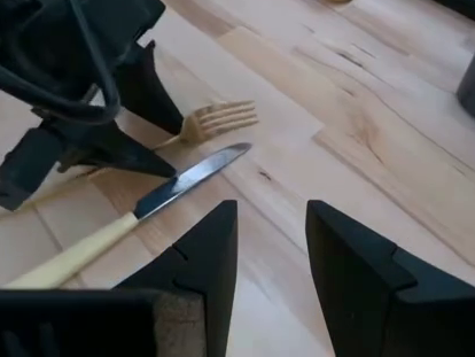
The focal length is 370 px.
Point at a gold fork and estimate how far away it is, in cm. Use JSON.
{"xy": [223, 117], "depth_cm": 31.9}
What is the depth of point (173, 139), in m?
0.309
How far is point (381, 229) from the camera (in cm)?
26.4
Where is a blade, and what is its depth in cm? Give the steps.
Location: (200, 172)
Edge pixels: (134, 214), (243, 143)
Apparent span = sqrt((243 - 134)**2 + (214 - 143)**2) = 130 px
True span ~ 10.1 cm
Depth = focal length * true span / apparent span = 370 * 10.1 / 130 = 28.7 cm
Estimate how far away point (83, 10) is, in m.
0.201
